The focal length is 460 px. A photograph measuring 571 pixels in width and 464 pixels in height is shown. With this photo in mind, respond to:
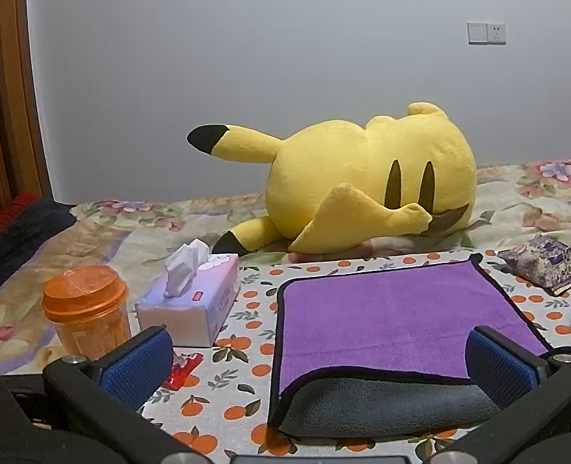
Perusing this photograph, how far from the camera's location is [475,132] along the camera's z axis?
1740 mm

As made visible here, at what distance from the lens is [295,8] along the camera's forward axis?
162.7cm

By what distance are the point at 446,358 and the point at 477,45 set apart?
1.607 metres

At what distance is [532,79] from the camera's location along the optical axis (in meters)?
1.644

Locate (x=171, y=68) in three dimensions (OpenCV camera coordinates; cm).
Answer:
(-47.0, -65.5, 172.3)

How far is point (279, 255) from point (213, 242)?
17.3 centimetres

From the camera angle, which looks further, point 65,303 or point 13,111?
point 13,111

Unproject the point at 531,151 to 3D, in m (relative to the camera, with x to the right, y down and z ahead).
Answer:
(1.055, -0.349, 1.744)

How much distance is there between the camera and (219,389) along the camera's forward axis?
429 millimetres

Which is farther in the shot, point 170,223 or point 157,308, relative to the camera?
point 170,223

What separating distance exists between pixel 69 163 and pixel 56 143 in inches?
4.45

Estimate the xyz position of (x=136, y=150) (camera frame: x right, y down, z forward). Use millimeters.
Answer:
(-632, -340, 1843)

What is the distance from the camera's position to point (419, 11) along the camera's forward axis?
1599 mm

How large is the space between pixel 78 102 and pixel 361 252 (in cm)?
157.1

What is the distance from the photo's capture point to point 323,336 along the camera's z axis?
49.9cm

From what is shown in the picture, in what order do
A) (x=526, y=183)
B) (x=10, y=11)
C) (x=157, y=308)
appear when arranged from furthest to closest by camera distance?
(x=10, y=11) > (x=526, y=183) > (x=157, y=308)

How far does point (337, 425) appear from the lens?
340 millimetres

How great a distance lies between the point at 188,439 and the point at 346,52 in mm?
1610

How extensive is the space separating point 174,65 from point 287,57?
45.4 cm

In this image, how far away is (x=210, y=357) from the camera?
48.6 cm

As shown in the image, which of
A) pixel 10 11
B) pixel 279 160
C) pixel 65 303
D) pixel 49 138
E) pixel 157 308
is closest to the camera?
pixel 65 303

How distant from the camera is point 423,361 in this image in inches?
16.97

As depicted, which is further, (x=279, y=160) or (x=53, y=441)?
(x=279, y=160)
